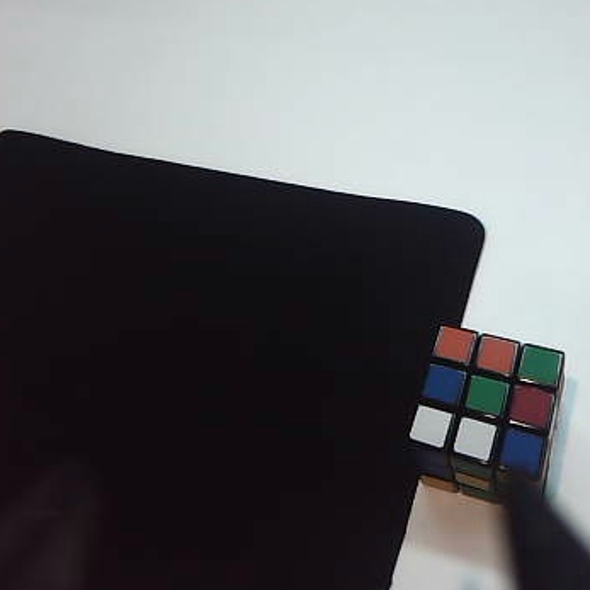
| the cube @ (492,388) horizontal side vs hand | Right |
| fingers to the cube @ (492,388) forward along the gripper's pointing direction | 17.9 cm |
